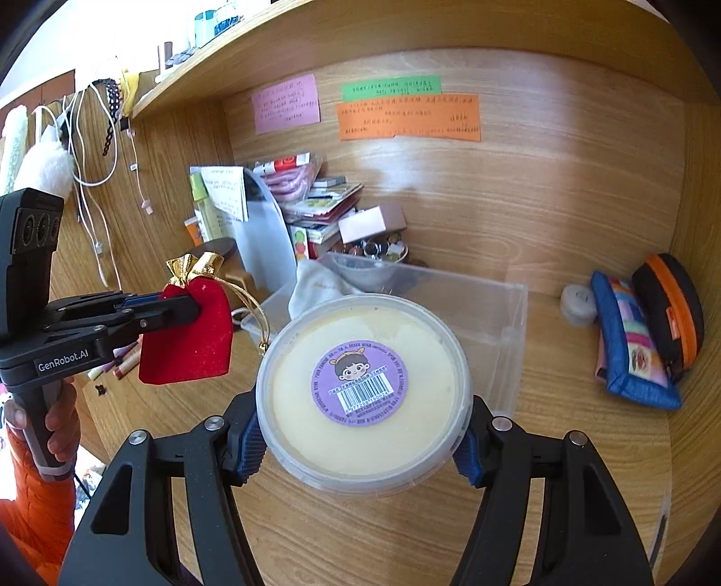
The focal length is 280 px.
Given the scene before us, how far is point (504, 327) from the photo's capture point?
0.288 metres

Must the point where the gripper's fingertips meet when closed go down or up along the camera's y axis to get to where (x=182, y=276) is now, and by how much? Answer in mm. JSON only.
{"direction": "up", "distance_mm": 51}

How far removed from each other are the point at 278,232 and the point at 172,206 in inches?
9.20

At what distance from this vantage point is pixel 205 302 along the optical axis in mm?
152

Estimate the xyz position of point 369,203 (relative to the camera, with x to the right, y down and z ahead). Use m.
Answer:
(0.021, -0.153, 0.424)

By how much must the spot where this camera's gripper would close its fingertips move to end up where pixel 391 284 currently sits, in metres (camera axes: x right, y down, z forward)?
(0.043, -0.056, 0.216)

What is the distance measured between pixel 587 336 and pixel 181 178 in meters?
0.695

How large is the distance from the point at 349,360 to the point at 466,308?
25.5 cm

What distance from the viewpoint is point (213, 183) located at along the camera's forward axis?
341 mm

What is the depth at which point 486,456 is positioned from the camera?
6.3 cm

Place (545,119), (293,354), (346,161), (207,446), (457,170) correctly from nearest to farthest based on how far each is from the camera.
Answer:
(207,446) → (293,354) → (545,119) → (457,170) → (346,161)

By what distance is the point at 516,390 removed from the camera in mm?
162

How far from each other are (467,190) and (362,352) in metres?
0.337

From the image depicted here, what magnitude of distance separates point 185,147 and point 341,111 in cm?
29.3

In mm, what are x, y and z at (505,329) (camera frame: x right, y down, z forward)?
(172, 35, 286)

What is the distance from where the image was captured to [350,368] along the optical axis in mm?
83

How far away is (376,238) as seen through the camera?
392 millimetres

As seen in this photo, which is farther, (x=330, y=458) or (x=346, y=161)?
(x=346, y=161)

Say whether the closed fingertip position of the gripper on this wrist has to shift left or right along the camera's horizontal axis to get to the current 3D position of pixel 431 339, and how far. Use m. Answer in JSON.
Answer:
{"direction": "right", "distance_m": 0.022}

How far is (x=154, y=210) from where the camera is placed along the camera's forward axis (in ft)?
1.212

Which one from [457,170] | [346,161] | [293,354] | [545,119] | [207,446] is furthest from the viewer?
[346,161]

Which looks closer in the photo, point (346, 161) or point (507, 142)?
point (507, 142)

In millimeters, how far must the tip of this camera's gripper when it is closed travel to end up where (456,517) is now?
155

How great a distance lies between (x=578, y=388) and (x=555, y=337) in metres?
0.082

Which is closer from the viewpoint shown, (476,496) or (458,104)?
(476,496)

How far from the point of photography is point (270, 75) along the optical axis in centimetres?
31.8

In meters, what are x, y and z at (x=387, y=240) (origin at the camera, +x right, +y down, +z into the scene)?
(0.046, -0.087, 0.398)
